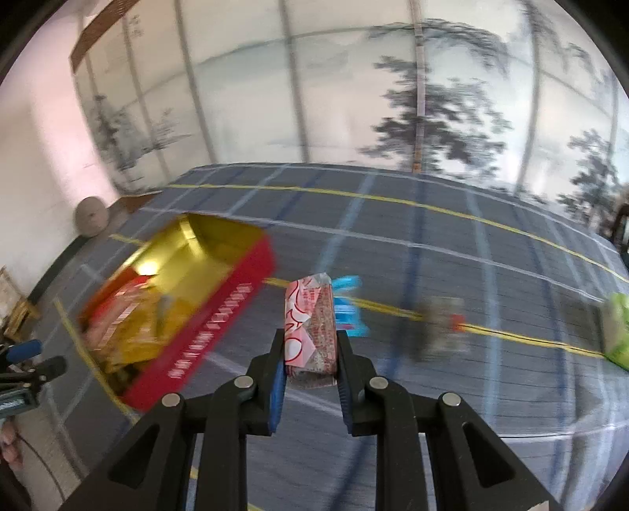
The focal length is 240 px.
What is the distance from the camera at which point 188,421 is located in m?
0.060

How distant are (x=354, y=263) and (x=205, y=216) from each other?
210 millimetres

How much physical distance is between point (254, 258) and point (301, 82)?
890 mm

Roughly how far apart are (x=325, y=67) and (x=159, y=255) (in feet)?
2.873

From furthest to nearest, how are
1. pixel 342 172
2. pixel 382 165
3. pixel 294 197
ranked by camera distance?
pixel 382 165 → pixel 342 172 → pixel 294 197

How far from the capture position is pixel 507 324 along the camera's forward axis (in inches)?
7.45

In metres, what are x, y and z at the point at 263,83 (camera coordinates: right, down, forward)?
(-0.191, -0.790, 0.776)

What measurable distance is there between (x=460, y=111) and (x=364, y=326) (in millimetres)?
872

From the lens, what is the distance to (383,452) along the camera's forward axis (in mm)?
47

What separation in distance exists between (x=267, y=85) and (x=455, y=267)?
100.2cm

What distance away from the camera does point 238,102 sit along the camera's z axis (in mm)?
858

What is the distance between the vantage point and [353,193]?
1.308 ft

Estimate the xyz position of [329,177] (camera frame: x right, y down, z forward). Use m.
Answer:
(0.039, -0.187, 0.456)

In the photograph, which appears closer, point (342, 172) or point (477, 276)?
point (477, 276)

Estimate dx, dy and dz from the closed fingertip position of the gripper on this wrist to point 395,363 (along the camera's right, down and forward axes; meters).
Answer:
(0.073, 0.042, 0.060)

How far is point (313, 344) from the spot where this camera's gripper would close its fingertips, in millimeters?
32

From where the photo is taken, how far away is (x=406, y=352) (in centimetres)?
19.4

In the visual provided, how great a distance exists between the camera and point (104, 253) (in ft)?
1.270

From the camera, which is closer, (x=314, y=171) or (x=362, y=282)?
(x=362, y=282)

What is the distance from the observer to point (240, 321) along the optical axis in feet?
0.785

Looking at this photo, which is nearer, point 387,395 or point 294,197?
point 387,395

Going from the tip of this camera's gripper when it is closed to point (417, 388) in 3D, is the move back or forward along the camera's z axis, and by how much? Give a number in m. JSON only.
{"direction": "forward", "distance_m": 0.040}

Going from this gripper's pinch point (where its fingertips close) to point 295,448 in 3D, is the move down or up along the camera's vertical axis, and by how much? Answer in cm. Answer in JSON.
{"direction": "down", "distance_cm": 9.7}

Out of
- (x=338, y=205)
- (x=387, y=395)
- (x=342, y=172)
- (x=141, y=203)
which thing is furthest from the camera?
(x=141, y=203)

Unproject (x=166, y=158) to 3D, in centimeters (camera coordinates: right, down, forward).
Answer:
(-90.2, -71.3, 121.0)

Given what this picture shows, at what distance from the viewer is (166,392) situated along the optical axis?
17.3 centimetres

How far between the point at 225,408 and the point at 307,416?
129mm
